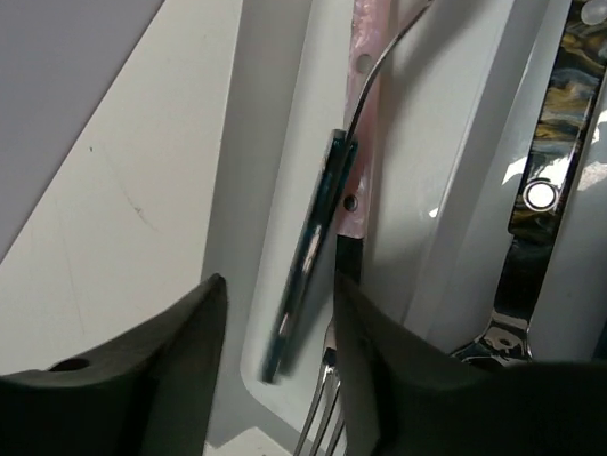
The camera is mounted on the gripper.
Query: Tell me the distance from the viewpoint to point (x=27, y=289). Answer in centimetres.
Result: That's 35.1 cm.
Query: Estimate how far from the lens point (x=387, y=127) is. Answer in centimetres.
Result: Point (x=387, y=127) sits about 15.3 cm away.
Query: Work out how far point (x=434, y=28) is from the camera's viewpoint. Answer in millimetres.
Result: Around 139 mm.
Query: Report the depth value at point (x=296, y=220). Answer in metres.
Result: Approximately 0.183 m.
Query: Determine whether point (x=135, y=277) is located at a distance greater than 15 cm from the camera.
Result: yes
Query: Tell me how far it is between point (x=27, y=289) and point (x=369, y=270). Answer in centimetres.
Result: roughly 30.9 cm
